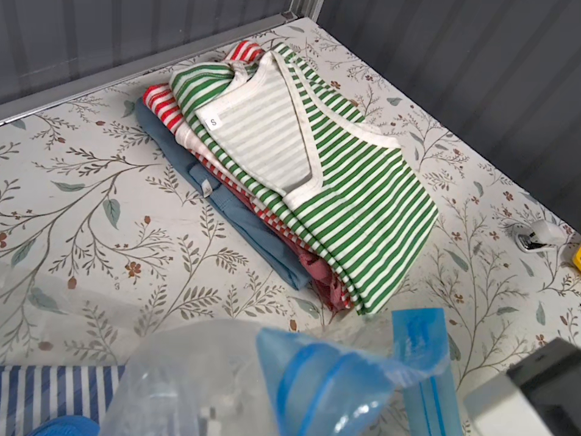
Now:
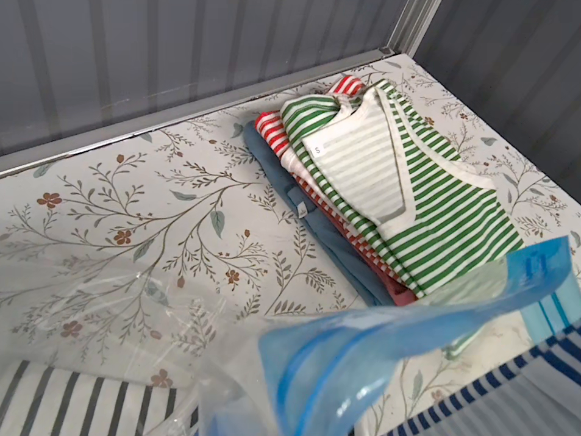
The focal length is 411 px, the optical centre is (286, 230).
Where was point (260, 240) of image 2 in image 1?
[162, 226]
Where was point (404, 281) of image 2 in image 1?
[315, 250]
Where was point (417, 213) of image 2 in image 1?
[324, 179]
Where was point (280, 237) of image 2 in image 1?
[185, 220]
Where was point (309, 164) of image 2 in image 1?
[206, 138]
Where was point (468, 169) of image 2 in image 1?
[373, 130]
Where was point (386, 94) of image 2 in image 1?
[284, 59]
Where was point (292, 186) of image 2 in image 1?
[193, 164]
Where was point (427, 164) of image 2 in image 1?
[332, 128]
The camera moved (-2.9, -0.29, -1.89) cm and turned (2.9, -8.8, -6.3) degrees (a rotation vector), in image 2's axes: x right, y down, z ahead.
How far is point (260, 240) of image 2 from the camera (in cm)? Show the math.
In image 1: (162, 226)
Lens distortion: small
Without the rotation = (162, 226) rotated by (-2.9, 8.8, 6.3) degrees = (228, 237)
Parallax in x = 228 - 260 = -32 px
Pixels from centre = 228 - 286 = -58 px
Depth = (focal length * move right - pixels from centre * move ahead) / parallax = (411 * (-2.9) - (-58) * (-1.89)) / (-32) = (-1191.9 - 109.62) / (-32) = -1301.52 / (-32) = 40.7 cm
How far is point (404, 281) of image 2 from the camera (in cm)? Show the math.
In image 1: (315, 250)
Lens distortion: small
Without the rotation = (315, 250) rotated by (-2.9, 8.8, 6.3) degrees = (376, 278)
Parallax in x = 376 - 404 = -28 px
Pixels from centre = 376 - 286 = 90 px
Depth = (focal length * move right - pixels from centre * move ahead) / parallax = (411 * (-2.9) - 90 * (-1.89)) / (-28) = (-1191.9 - (-170.1)) / (-28) = -1021.8 / (-28) = 36.5 cm
